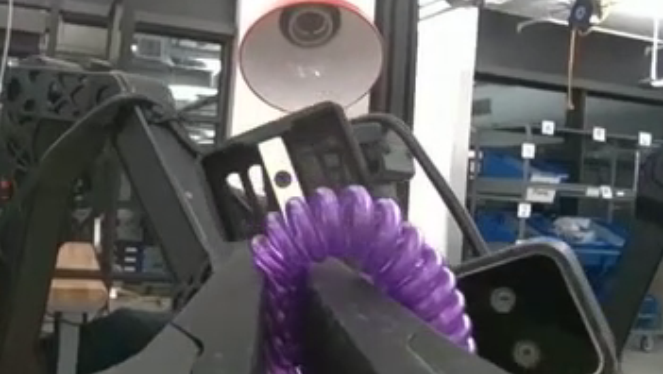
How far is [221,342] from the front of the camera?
6.9 centimetres

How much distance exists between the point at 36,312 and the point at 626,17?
195.36 inches

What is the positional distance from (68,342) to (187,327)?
1.704 meters

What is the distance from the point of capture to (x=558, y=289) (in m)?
0.215

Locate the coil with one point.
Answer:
(272,367)

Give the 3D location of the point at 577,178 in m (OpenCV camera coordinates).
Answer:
(1.829, -0.071, 5.022)

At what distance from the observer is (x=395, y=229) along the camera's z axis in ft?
0.319

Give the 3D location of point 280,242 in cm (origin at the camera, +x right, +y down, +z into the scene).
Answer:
(-0.8, 0.9, 9.8)

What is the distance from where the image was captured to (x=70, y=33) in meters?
4.059

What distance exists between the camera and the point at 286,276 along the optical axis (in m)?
0.096

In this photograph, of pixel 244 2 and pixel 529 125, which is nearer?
pixel 244 2

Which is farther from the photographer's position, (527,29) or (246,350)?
(527,29)

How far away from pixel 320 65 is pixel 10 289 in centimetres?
32.8

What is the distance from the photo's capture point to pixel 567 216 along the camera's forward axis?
5.008m

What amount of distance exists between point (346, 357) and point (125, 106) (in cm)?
33.2

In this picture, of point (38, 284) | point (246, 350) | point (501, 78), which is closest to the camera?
point (246, 350)

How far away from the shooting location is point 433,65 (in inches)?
150.45

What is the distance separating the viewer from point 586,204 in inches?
199.64
